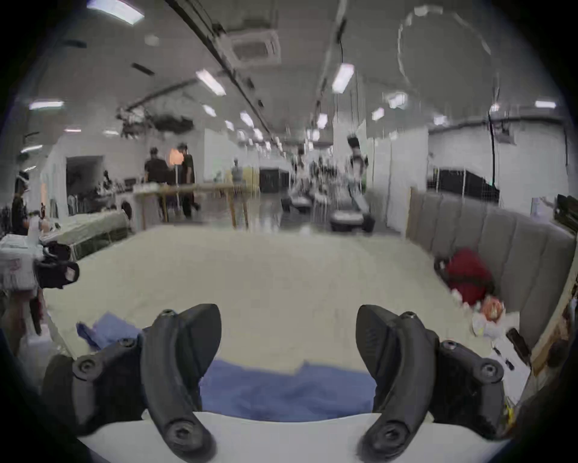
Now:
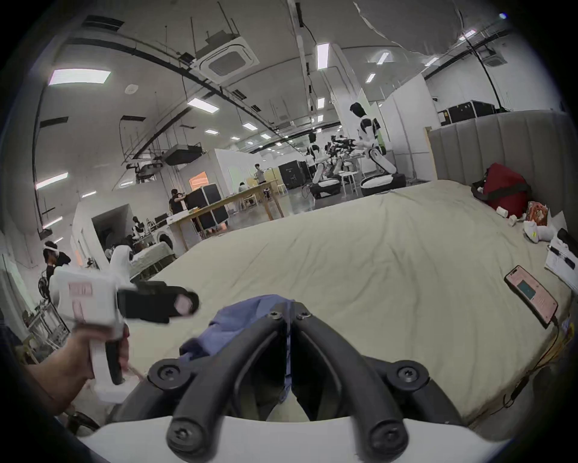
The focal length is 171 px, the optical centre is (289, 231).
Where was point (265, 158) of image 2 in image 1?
[250, 154]
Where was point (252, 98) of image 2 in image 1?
[260, 92]
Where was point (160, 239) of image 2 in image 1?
[122, 205]
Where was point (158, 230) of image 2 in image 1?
[122, 195]
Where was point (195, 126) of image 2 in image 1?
[195, 99]
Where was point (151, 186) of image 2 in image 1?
[133, 145]
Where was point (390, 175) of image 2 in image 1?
[362, 214]
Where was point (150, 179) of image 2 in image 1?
[135, 137]
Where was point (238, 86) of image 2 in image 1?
[252, 76]
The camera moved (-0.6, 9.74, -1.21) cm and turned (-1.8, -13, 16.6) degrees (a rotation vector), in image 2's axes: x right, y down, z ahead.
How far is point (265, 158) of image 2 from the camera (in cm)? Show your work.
In image 1: (250, 154)
Lens distortion: too large to triangulate
Depth: about 774.7 cm
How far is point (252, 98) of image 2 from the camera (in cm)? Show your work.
In image 1: (260, 92)
Lens distortion: too large to triangulate
Depth: about 607.7 cm
